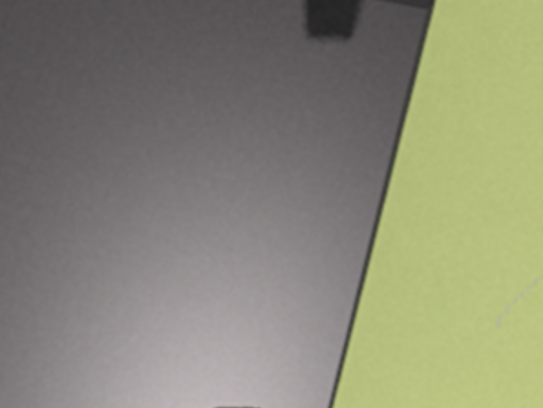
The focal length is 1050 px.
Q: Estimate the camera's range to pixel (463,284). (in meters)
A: About 0.180 meters from the camera.
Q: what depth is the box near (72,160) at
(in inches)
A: That's 4.8 inches.
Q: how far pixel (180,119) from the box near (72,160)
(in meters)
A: I'd say 0.014 meters.
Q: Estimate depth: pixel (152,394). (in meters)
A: About 0.143 meters from the camera.
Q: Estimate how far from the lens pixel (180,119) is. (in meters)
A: Approximately 0.117 meters.
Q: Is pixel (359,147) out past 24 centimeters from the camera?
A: No.
